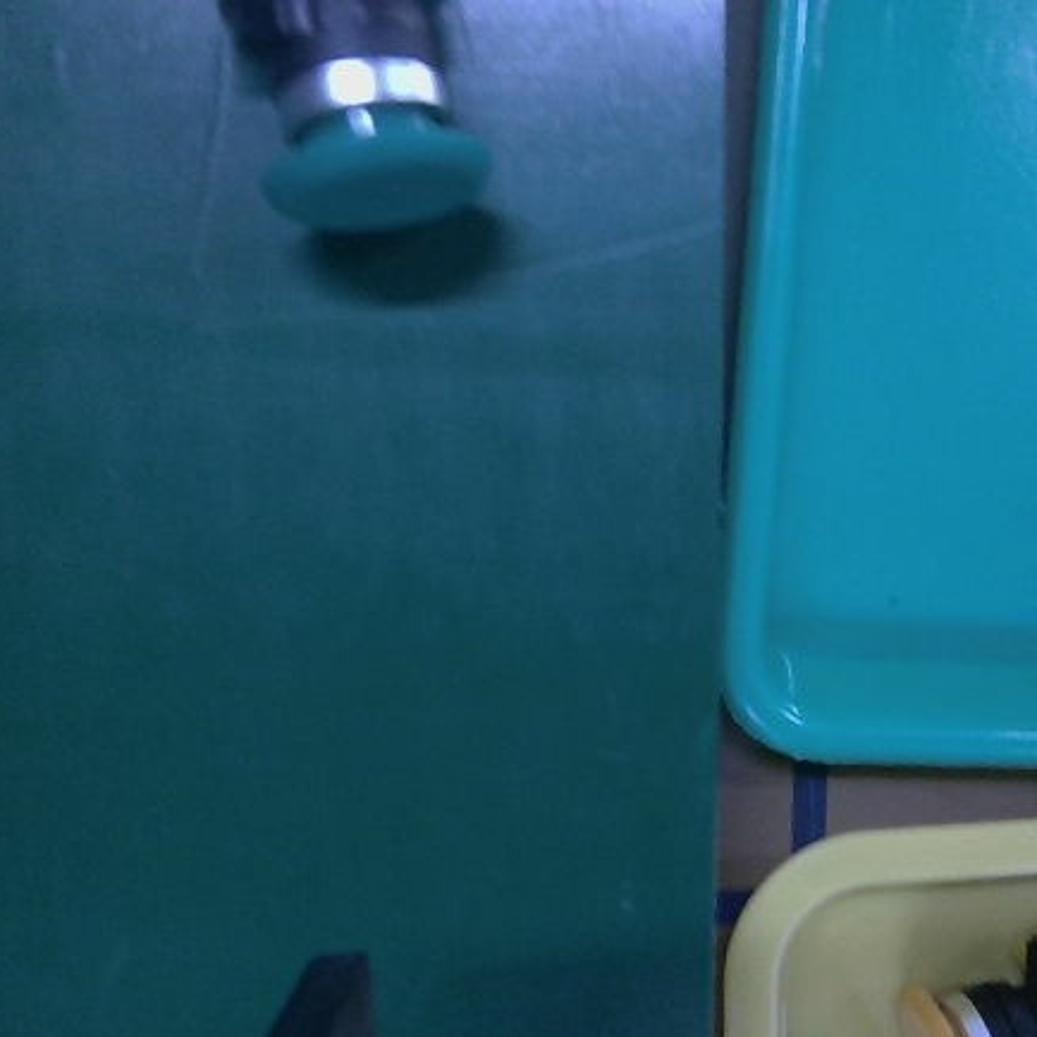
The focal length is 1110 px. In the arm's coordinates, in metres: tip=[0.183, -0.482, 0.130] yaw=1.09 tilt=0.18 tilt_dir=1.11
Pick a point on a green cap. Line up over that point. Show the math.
Green cap: pixel (373, 168)
Spot straight below the gripper: (624, 833)
Gap right in the picture ~ -0.045 m
Gap up in the picture ~ 0.127 m
Picture right, in the arm's axes = (cos(yaw), sin(yaw)) = (cos(1.09), sin(1.09)) = (0.462, 0.887)
Picture up, in the arm's axes = (-sin(yaw), cos(yaw)) = (-0.887, 0.462)
Move = gap right * picture right + gap up * picture up = -0.045 * (0.462, 0.887) + 0.127 * (-0.887, 0.462) = (-0.133, 0.019) m
Goal = tip + move = (0.183, -0.482) + (-0.133, 0.019) = (0.050, -0.463) m
Distance to move = sqrt((-0.133)**2 + 0.019**2) = 0.134 m
Lined up to begin with (within 0.02 m)? 0.134 >= 0.02, so no
